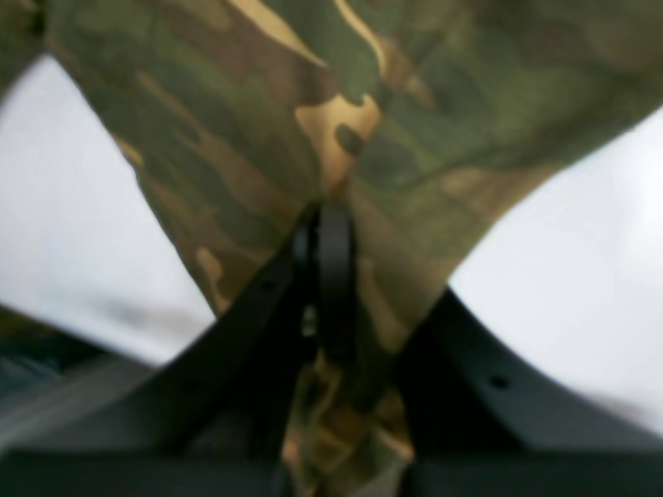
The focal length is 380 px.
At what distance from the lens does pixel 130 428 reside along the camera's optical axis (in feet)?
0.16

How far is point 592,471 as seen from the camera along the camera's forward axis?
0.04m

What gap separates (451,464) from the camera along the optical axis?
0.121 feet

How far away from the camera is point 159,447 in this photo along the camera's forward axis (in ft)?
0.15

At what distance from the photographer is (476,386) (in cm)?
5.6

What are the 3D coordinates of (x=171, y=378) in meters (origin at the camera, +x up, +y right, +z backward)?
(-0.020, -0.025, -0.060)

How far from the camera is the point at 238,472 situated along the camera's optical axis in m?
0.04

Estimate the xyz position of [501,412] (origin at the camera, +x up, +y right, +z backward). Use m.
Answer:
(-0.023, 0.023, -0.051)

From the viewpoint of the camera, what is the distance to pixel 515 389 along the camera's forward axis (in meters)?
0.06

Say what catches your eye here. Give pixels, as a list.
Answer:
- cloth [238,104]

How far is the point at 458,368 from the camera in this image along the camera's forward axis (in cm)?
6.0
